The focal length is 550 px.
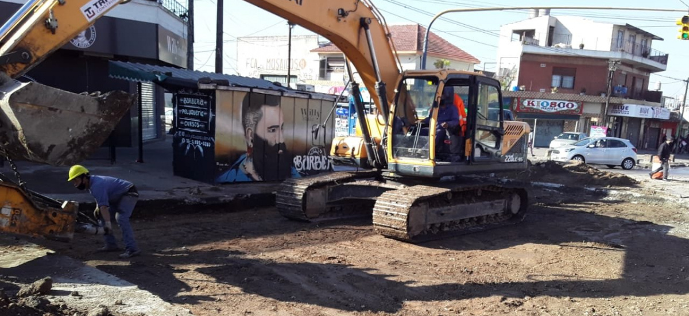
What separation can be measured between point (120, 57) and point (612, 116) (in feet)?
132

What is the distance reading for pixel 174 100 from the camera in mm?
12250

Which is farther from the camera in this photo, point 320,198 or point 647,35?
point 647,35

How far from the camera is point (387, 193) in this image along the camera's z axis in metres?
8.08

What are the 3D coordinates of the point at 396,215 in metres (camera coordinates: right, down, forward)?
(0.72, 0.80, 7.62)

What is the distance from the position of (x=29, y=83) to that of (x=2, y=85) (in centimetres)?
29

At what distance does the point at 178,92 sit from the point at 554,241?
326 inches

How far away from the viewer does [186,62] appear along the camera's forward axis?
65.3 feet

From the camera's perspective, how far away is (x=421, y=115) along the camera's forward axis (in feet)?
27.6

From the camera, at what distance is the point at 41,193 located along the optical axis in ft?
30.1

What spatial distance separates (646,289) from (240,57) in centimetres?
4685

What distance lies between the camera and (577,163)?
62.2 ft

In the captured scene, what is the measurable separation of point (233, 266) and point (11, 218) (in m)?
2.28

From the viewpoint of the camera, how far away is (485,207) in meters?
9.12

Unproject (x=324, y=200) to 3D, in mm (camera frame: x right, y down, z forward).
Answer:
(-326, 704, 9055)

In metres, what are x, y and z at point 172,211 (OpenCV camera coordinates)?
(-3.00, 0.93, 9.61)

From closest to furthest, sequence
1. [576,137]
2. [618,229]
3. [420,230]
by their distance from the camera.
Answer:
1. [420,230]
2. [618,229]
3. [576,137]

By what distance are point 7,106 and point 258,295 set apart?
2.83 meters

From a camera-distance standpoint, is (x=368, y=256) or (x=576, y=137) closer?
(x=368, y=256)

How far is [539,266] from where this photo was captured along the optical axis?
279 inches

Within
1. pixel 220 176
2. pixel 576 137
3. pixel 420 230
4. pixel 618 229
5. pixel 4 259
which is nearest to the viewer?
pixel 4 259

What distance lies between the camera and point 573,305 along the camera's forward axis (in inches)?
222

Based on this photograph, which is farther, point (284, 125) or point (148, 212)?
point (284, 125)
